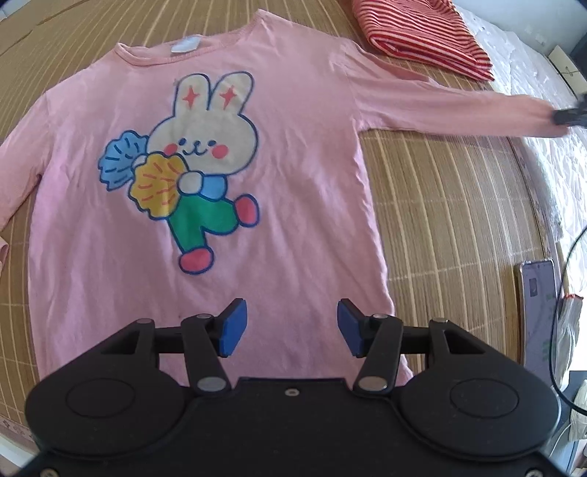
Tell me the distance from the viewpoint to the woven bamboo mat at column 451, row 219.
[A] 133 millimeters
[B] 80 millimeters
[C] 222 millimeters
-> C
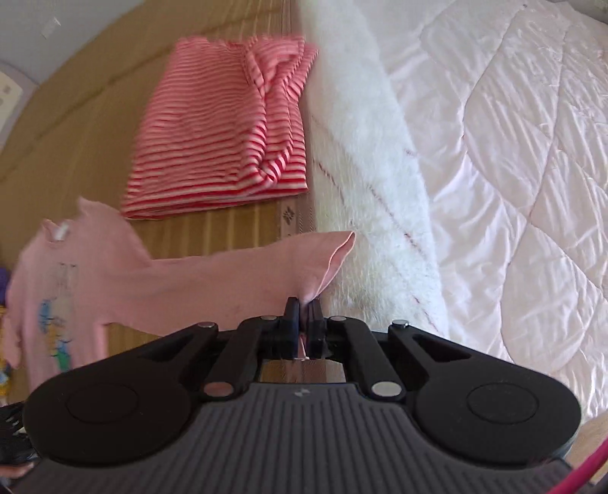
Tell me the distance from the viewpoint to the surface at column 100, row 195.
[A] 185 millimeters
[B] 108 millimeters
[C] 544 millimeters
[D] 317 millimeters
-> D
